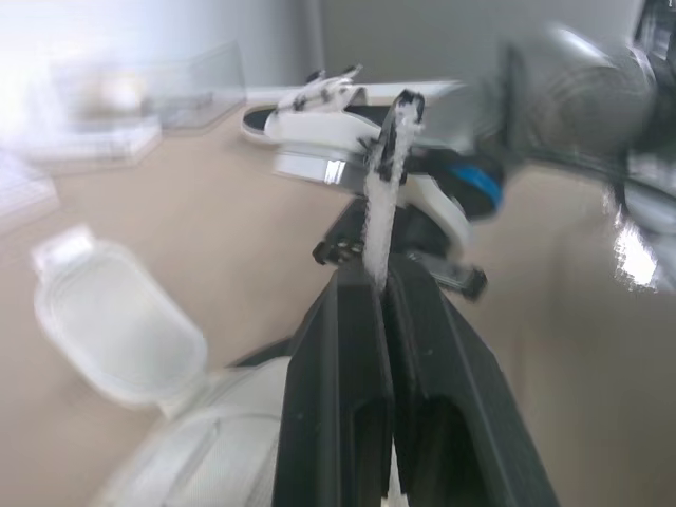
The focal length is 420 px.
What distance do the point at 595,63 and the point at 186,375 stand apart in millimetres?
257

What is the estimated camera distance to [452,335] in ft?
0.21

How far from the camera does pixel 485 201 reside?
0.728 feet

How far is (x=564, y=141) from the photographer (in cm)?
23.6

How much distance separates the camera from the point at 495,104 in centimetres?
23.2

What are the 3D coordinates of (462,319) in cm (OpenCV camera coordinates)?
(2.1, 1.2, 7.1)

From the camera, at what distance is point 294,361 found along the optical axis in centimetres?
6.6

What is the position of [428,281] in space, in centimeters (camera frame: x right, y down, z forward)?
(1.6, 0.5, 7.5)

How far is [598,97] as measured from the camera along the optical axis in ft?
0.74

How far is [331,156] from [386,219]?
0.08m

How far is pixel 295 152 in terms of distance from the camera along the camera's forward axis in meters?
0.16

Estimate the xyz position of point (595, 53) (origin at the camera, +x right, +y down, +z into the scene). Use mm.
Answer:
(138, -107, 224)

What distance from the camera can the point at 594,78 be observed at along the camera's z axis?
0.22m

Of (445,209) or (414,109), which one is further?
(445,209)

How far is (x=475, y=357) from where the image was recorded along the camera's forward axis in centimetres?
6.3

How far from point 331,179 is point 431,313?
0.329 feet

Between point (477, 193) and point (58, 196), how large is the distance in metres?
0.45

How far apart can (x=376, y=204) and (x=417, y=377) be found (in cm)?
3.6
